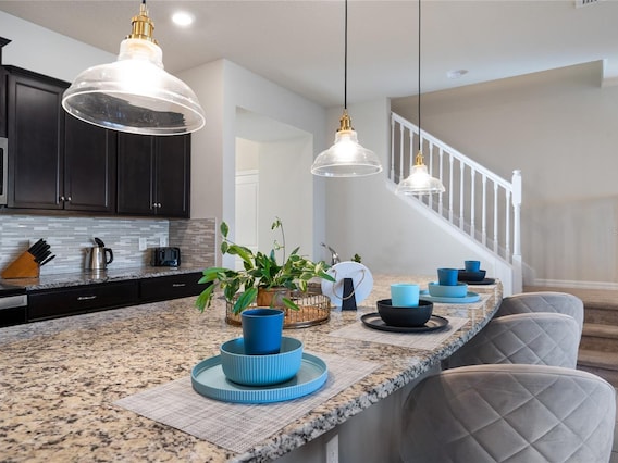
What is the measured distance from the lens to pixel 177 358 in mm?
1016

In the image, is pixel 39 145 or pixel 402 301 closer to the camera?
pixel 402 301

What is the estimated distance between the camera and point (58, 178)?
9.82ft

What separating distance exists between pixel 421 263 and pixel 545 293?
101 inches

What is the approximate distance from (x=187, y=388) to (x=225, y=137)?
3254 mm

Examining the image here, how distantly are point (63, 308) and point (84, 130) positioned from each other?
4.50 feet

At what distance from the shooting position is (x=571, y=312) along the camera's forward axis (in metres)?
2.00

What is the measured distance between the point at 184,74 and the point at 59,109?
1379 mm

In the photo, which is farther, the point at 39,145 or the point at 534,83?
the point at 534,83

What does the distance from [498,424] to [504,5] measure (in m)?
2.95

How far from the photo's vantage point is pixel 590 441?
0.96 meters

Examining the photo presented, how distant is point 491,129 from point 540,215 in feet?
4.00

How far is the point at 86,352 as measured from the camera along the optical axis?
3.47 feet

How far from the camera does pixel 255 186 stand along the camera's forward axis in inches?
240

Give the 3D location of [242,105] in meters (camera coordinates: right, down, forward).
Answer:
(-0.65, -1.21, 3.99)

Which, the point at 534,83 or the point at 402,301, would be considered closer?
the point at 402,301

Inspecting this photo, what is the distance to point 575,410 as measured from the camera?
95cm

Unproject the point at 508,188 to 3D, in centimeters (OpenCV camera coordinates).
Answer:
(206, -44, 430)

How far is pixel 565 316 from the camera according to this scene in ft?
5.35

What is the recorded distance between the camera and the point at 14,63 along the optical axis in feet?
9.81

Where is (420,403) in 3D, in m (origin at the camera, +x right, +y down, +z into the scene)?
(0.30, 0.47, 1.13)

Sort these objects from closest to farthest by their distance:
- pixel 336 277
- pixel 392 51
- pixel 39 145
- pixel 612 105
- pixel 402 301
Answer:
1. pixel 402 301
2. pixel 336 277
3. pixel 39 145
4. pixel 392 51
5. pixel 612 105

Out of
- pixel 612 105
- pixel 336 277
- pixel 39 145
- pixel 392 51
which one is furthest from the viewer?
pixel 612 105
